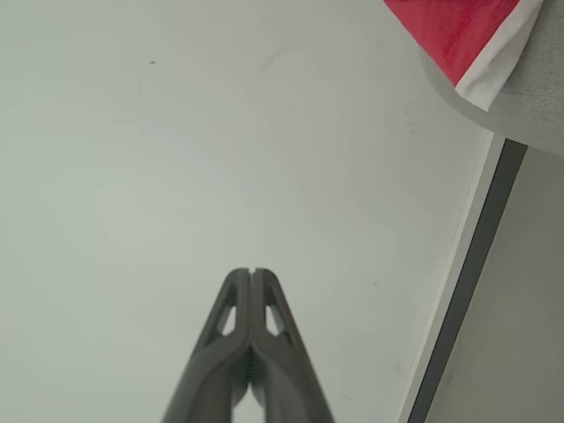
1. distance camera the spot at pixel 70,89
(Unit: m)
Maybe 0.583 m.
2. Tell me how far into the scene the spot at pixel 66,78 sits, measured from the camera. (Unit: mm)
Looks like 578 mm.
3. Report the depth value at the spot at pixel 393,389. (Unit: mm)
About 846 mm.
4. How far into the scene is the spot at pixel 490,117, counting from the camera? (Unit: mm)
Somewhere near 331 mm.
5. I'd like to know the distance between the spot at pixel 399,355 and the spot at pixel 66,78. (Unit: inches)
About 29.8 in, straight-line.
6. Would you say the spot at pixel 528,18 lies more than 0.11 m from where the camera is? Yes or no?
yes
